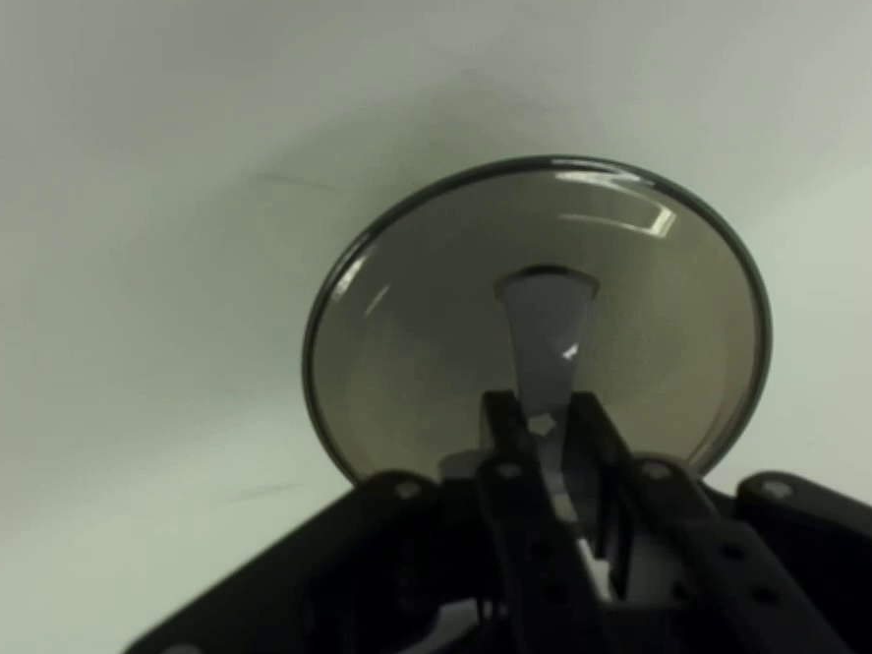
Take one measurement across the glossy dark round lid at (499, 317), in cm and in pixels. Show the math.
Real size ≈ 11.1 cm
Edges: (309, 322), (767, 312)
Size in the image = √((767 − 309)² + (322 − 312)²) = 458 px
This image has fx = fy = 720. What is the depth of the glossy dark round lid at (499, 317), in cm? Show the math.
Distance = focal length × real size ÷ size in the image = 720 × 11.1 ÷ 458 = 17.4 cm
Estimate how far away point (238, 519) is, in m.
0.253
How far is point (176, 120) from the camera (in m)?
0.213
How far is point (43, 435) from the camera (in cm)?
24.4
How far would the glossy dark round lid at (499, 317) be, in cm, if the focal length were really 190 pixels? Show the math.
Distance = focal length × real size ÷ size in the image = 190 × 11.1 ÷ 458 = 4.6 cm
